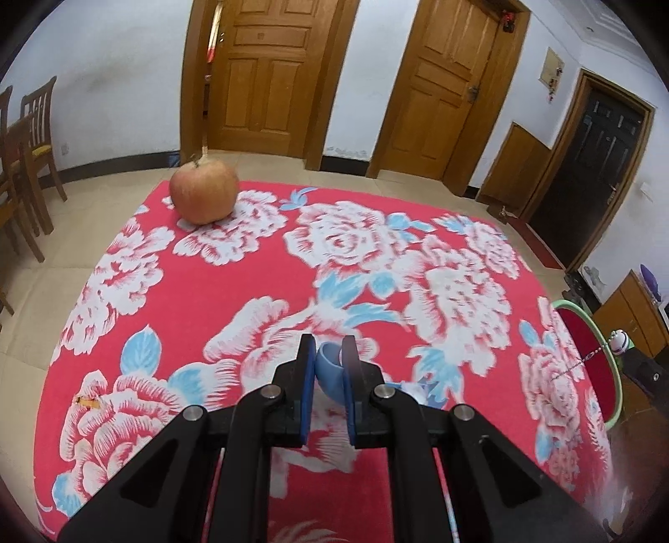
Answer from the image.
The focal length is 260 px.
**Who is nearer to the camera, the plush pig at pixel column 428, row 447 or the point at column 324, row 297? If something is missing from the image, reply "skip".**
skip

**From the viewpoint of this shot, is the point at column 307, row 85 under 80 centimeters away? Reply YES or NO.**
NO

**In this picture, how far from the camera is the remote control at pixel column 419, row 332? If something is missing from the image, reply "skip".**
skip

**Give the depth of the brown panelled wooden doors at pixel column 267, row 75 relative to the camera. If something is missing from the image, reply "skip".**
132.7 centimeters

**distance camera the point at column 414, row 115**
167.8 centimeters

